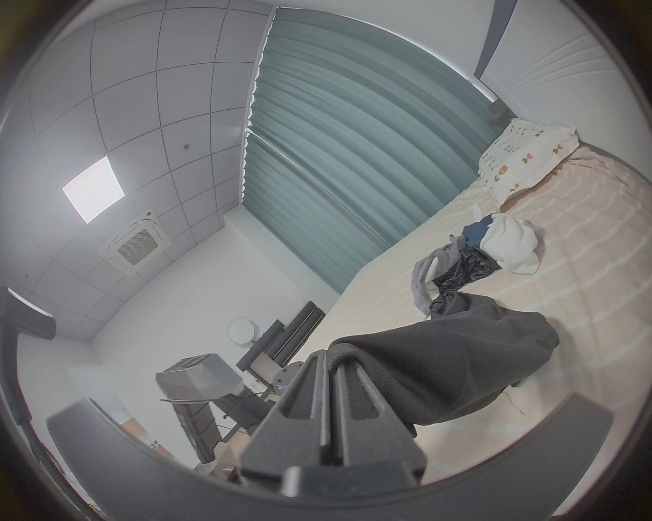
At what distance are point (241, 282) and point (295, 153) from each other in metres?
2.415

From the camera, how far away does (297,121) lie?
1646 millimetres

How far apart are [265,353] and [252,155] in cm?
309.2

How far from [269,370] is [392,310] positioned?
8.869 ft

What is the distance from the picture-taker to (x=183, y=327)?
2.412 metres

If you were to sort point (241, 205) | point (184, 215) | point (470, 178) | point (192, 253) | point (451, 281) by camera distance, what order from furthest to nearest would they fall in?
1. point (241, 205)
2. point (192, 253)
3. point (184, 215)
4. point (470, 178)
5. point (451, 281)

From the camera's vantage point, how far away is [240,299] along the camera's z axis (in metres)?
2.988

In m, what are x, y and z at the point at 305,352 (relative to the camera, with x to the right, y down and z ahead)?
(-0.152, 0.717, 1.271)

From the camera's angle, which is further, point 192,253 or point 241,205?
point 241,205

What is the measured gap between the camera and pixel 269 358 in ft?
8.561

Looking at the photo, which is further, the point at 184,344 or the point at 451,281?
the point at 184,344

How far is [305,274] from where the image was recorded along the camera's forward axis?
3.309 metres

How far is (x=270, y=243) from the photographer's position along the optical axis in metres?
3.303

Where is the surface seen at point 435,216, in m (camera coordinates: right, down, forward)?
(0.821, -0.329, 1.158)

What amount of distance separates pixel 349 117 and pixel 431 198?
1.068m

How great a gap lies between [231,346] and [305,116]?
137.02 inches

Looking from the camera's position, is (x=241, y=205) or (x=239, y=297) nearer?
(x=239, y=297)

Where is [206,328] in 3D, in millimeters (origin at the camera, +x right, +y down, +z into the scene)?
(-2044, 1166, 2577)

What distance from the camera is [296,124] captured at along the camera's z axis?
167.9 centimetres

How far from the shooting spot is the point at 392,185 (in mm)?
1582

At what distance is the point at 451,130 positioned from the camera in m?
0.992

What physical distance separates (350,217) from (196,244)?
3026 mm

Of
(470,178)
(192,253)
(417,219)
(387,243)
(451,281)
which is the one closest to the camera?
(451,281)
